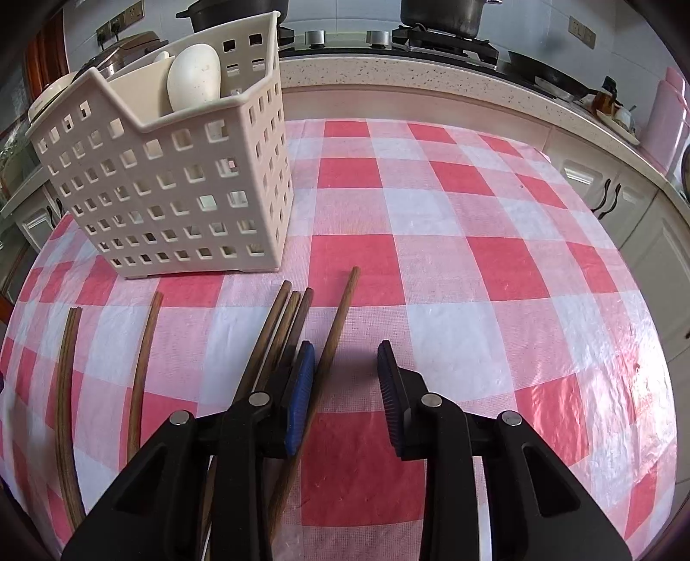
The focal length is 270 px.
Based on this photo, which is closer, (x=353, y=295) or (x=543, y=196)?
(x=353, y=295)

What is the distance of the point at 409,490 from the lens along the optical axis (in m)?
0.092

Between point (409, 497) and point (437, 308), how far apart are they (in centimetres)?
10.4

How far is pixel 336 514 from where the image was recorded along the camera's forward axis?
0.086m

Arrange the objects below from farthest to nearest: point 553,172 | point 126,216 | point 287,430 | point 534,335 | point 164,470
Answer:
point 553,172 > point 534,335 > point 126,216 > point 287,430 > point 164,470

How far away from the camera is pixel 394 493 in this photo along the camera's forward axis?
0.091 meters

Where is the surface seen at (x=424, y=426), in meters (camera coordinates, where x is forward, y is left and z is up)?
(0.067, -0.022, -0.041)

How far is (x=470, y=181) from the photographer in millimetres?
232

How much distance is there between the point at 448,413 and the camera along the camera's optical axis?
68 millimetres

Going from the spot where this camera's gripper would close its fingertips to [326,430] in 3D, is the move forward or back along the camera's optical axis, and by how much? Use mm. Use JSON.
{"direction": "back", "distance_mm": 19}

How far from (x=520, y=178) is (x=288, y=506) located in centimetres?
35.9

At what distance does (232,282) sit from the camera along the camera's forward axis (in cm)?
15.9

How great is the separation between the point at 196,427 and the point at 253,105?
119mm

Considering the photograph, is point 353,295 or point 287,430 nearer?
point 287,430

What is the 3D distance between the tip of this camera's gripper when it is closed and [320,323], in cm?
2.6

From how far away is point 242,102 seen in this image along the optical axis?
75mm

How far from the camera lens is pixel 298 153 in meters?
0.257

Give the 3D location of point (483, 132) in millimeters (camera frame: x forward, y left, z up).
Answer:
(327, -214, 239)

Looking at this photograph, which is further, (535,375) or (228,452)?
(535,375)

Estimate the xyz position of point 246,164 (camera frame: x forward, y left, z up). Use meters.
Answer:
(0.098, 0.042, 0.051)

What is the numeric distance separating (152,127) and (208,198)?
1.89 inches

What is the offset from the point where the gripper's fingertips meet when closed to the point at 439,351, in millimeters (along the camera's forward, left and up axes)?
(3, -48, 1)

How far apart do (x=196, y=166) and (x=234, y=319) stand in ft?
0.284

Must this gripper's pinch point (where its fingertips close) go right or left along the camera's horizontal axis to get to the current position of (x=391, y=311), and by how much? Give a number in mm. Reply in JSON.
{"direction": "right", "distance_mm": 24}

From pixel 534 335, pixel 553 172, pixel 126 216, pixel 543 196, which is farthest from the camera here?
pixel 553 172

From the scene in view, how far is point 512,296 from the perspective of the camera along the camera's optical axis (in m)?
0.152

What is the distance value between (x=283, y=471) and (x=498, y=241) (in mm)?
208
